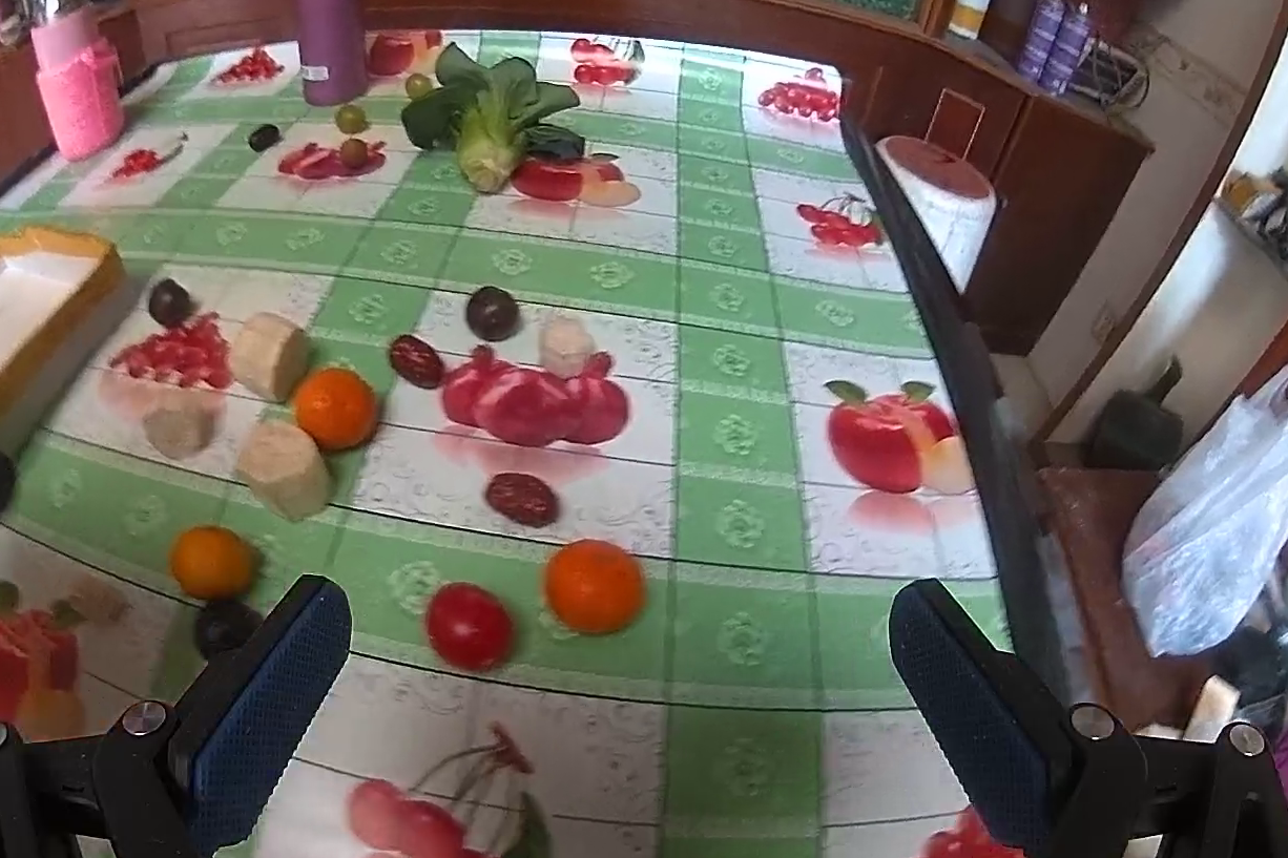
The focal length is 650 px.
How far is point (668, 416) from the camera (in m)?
0.301
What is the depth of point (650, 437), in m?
0.293
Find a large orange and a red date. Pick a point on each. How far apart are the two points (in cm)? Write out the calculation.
Large orange: pixel (594, 582), depth ≈ 21.3 cm
Red date: pixel (517, 497), depth ≈ 24.8 cm
Difference in the image plane ≈ 3.9 cm
Depth difference = 24.8 - 21.3 = 3.5 cm
Total distance = √(difference in the image plane² + depth difference²) = √(3.9² + 3.5²) = 5.2 cm
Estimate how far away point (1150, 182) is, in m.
1.037
